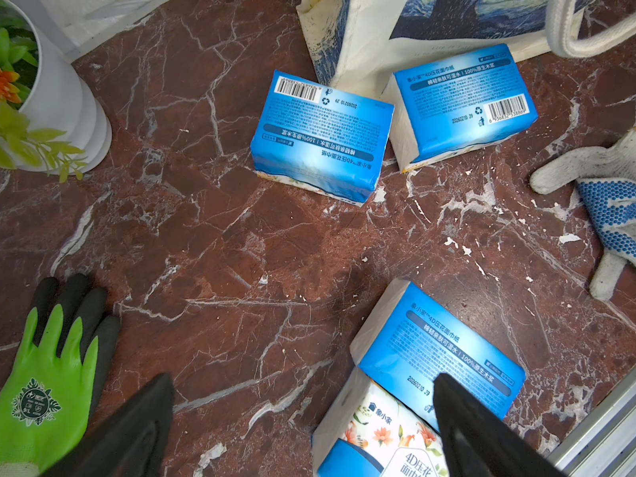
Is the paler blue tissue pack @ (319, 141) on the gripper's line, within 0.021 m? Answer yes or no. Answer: no
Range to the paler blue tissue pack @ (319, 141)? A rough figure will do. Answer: Maybe 0.26 m.
